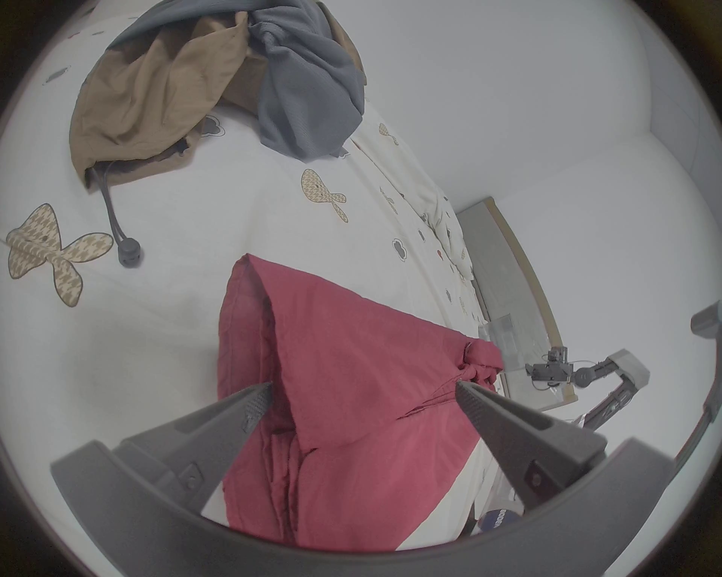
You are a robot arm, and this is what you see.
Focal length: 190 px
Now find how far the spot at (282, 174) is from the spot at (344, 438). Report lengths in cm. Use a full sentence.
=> The spot at (282, 174) lies at a distance from the spot at (344, 438) of about 24.8 centimeters.
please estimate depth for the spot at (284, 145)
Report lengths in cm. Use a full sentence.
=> The range from the camera to the spot at (284, 145) is 19.0 centimeters.
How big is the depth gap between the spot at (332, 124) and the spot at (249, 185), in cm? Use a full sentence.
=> In this image, the spot at (332, 124) is behind the spot at (249, 185) by roughly 5.5 centimeters.
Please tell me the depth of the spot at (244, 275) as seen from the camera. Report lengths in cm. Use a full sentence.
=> Looking through the camera, the spot at (244, 275) is about 11.2 centimeters away.
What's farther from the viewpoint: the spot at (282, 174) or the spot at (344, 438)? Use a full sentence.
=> Checking the spot at (282, 174) against the spot at (344, 438), the farther from the camera turns out to be the spot at (282, 174).
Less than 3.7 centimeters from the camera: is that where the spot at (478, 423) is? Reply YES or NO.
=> NO
